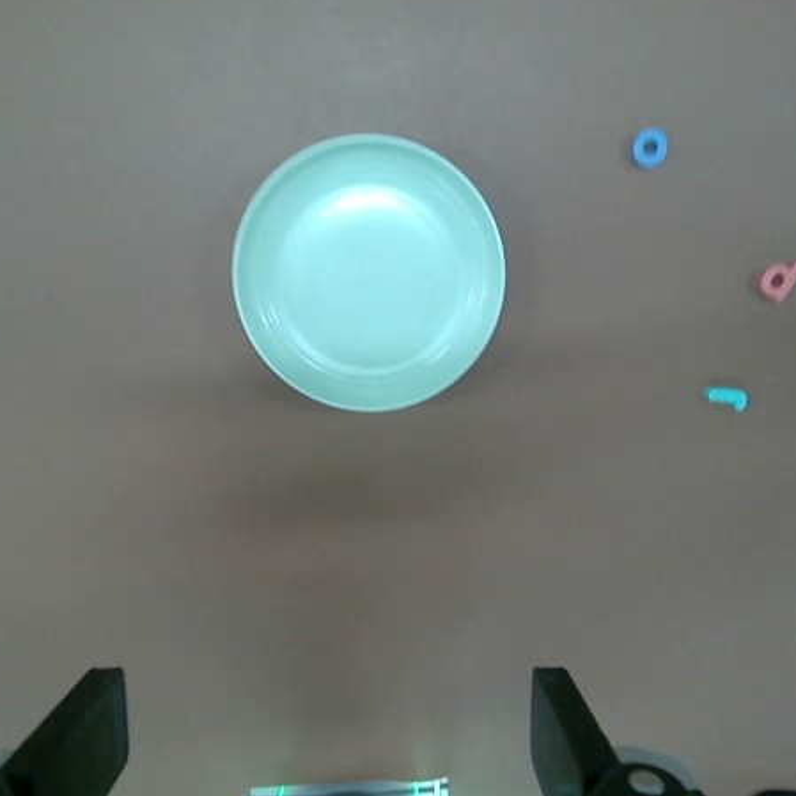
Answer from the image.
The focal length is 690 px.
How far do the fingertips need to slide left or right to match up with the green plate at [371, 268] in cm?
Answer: 0.7 to the right
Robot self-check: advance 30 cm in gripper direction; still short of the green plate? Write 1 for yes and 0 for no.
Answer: 1
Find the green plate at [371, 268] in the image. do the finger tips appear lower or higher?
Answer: lower
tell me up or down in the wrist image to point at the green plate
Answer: up
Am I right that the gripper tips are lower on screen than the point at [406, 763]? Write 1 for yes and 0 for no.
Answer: 0
